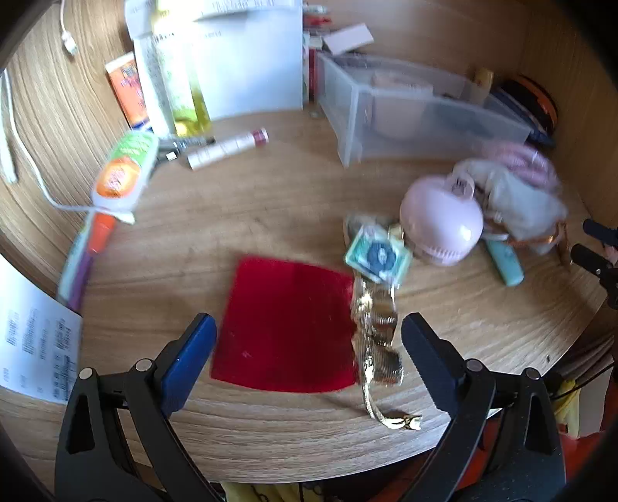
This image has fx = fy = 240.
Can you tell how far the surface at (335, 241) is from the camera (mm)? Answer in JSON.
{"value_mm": 160}

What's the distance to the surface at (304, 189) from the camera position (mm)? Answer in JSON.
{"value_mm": 186}

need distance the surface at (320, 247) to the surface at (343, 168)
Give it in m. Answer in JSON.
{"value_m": 0.087}

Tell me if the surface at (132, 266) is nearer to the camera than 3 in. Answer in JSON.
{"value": false}

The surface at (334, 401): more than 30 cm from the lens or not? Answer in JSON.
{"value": false}

